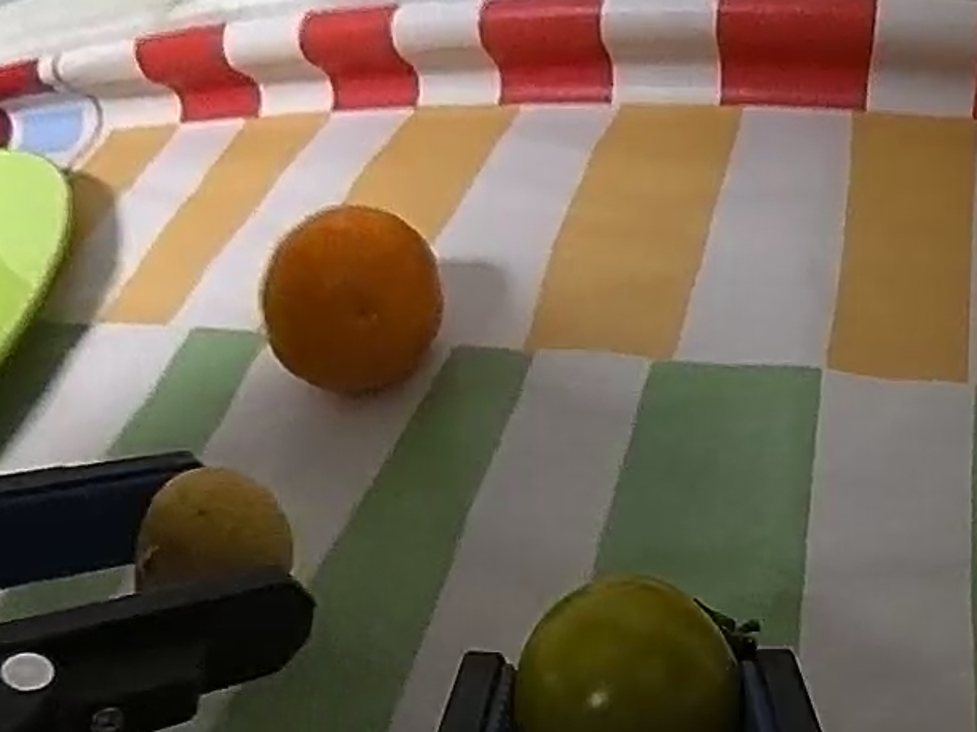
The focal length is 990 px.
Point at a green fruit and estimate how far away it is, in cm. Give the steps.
Location: (624, 681)
Endpoints: (516, 688), (738, 688)
Span in the image = 738 − 516 = 222 px
Actual span ≈ 2.6 cm
Distance = focal length × actual span / span in the image = 990 × 2.6 / 222 = 11.6 cm
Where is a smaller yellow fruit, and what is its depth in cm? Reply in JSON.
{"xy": [208, 523], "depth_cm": 14.0}
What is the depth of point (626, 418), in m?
0.20
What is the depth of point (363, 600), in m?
0.18
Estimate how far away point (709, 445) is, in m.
0.20
